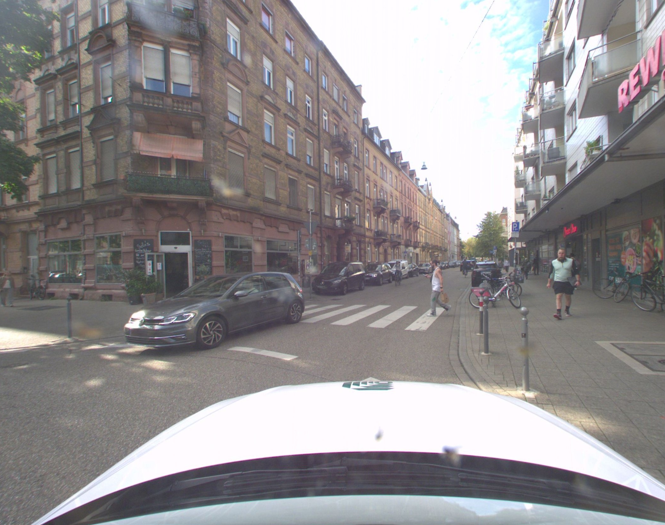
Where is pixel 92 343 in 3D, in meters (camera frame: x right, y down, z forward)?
(-5.29, 1.79, 7.46)

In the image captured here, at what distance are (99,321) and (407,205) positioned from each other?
45.6 m

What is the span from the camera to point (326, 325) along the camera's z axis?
25.8 feet

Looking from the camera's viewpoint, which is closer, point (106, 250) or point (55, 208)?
point (106, 250)

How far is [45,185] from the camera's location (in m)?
17.8

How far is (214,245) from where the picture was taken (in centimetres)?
1515

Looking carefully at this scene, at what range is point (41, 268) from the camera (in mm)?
17977

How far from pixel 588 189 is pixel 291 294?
9.30 meters

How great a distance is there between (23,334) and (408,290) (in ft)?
49.6

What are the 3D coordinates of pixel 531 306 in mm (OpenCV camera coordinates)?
(6532, 1413, 9400)

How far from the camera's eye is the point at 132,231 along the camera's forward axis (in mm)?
14225

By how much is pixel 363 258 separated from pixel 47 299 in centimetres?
2349

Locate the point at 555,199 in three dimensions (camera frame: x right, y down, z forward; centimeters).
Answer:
(801, -225, 1025)

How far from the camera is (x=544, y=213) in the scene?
43.6 feet

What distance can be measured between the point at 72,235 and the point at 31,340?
10.9m

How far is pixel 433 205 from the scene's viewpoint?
7436cm

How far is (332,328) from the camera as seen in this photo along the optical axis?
747 centimetres

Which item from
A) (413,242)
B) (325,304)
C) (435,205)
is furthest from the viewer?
(435,205)

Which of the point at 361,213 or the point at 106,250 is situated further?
the point at 361,213

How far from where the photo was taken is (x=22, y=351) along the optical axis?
7008mm

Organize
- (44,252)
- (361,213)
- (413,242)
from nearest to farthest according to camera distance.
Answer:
(44,252) < (361,213) < (413,242)

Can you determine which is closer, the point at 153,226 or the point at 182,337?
the point at 182,337

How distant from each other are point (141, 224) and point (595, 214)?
767 inches
